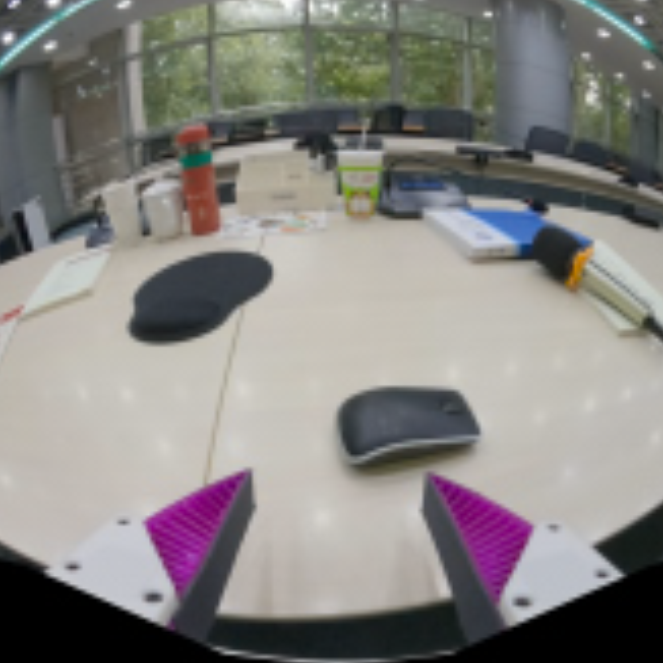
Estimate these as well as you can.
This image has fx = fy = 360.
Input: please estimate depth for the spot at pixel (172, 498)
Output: 21.9cm
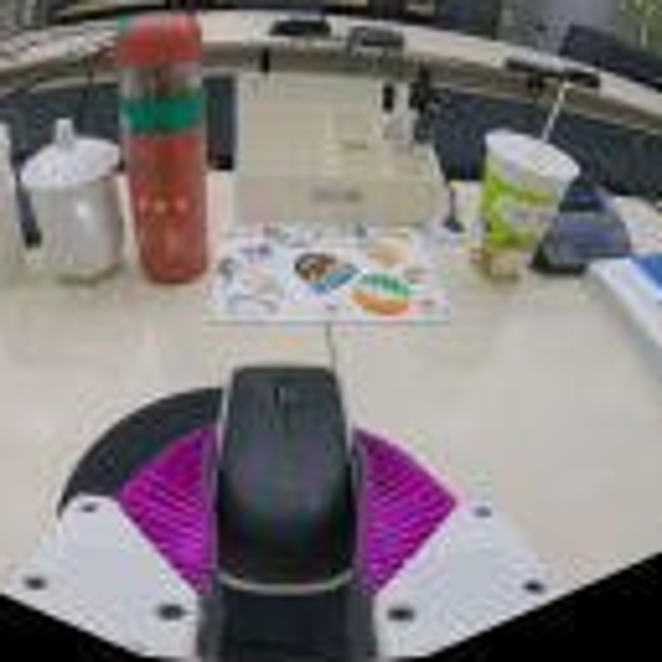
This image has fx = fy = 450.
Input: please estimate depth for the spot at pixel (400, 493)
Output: 11.8cm
